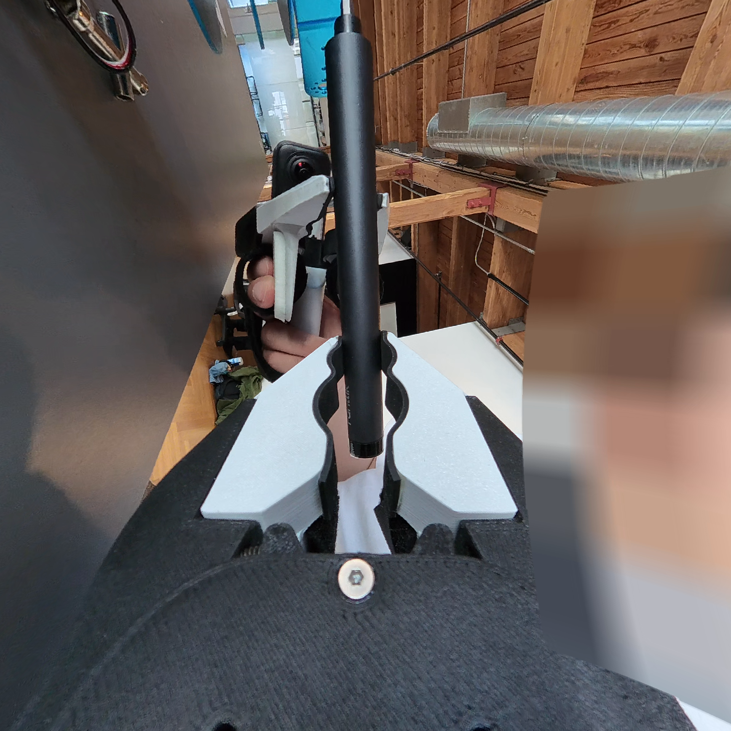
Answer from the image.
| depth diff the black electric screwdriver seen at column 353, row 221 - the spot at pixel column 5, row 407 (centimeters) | 5 |
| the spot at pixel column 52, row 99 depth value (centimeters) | 10 |
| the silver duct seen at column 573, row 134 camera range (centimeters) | 176 |
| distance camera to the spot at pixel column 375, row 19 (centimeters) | 476 |
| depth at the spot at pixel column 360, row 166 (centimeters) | 11 |
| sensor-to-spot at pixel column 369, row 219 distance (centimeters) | 12 |
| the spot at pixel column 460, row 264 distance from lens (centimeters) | 437 |
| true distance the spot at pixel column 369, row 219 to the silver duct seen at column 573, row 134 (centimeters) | 239 |
